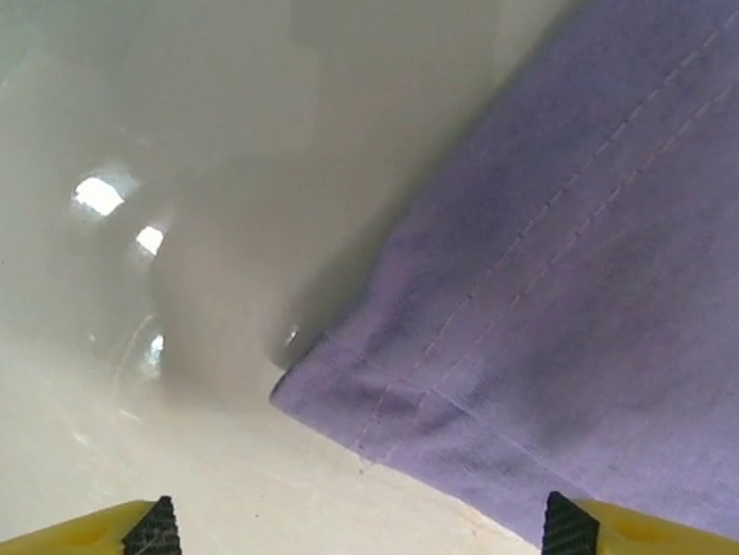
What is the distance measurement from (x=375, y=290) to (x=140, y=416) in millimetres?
47

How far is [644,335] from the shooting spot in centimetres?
10.3

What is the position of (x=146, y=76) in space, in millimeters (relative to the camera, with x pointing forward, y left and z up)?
(91, 31, 28)

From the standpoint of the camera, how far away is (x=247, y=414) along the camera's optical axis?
0.111 meters

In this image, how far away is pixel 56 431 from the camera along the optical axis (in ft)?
0.372

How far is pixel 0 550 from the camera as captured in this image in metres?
0.073

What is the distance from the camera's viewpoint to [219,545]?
122 millimetres

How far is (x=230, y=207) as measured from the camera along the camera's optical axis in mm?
98

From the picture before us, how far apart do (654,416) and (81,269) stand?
0.095 m

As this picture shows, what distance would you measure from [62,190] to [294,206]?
0.115 feet

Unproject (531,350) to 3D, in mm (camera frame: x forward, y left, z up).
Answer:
(105, -25, -12)

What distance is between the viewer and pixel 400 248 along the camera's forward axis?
0.326 ft

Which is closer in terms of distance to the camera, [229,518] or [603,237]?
[603,237]

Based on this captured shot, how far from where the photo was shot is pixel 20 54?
91mm

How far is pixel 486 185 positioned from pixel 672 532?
0.050m

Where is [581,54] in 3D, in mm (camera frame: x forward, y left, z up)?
(89, -28, 30)

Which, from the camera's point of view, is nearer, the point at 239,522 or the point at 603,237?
the point at 603,237

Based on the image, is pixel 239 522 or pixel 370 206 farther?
pixel 239 522

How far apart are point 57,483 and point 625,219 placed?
4.20 inches

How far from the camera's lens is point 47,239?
10.0 centimetres

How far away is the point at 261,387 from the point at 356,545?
3.7 cm
